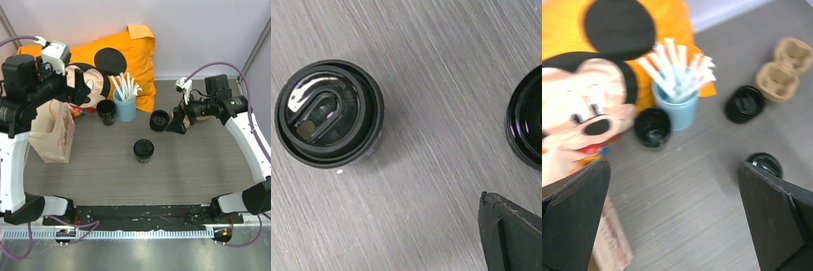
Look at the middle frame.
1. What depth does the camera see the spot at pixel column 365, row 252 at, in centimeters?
40.0 cm
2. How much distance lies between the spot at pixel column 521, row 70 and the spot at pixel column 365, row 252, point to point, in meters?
0.234 m
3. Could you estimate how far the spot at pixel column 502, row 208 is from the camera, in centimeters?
12.7 cm
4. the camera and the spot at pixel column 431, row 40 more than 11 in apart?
yes
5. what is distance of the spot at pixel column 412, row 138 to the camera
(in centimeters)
41.7 cm
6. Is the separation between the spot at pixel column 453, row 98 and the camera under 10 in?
no
